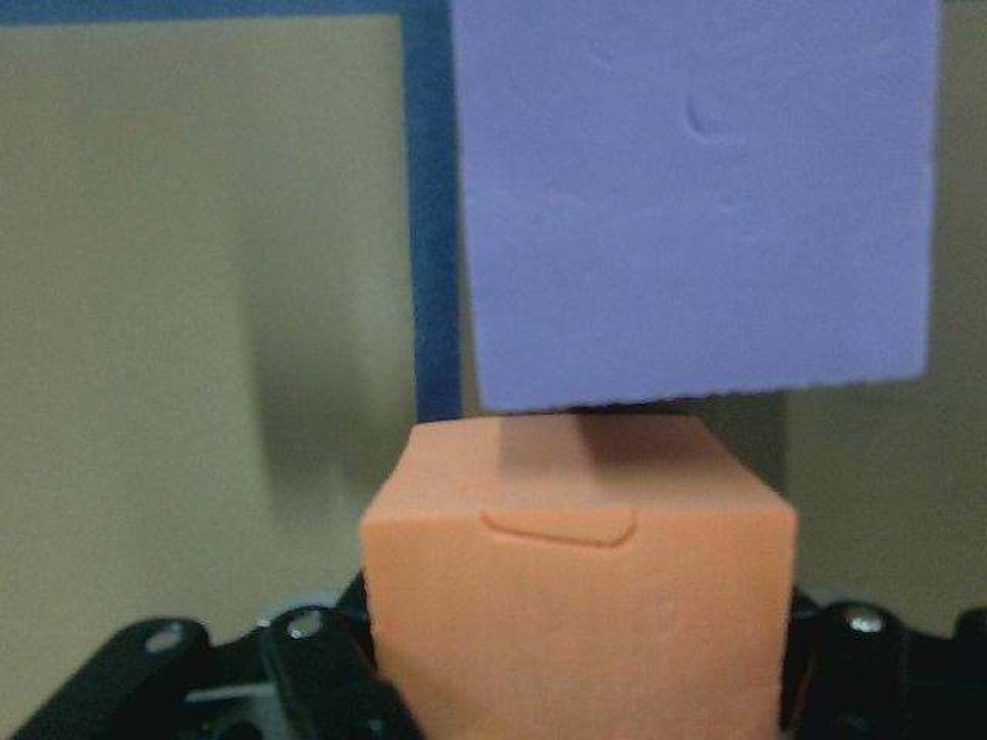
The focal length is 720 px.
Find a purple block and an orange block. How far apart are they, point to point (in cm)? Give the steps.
Purple block: at (694, 199), depth ≈ 8.9 cm
Orange block: at (579, 594), depth ≈ 10.4 cm
Difference in the image plane ≈ 5.5 cm
Depth difference = 10.4 − 8.9 = 1.5 cm
Distance = √(difference in the image plane² + depth difference²) = √(5.5² + 1.5²) = 5.7 cm
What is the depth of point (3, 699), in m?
0.176
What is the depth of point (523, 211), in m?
0.090
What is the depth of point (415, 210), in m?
0.152
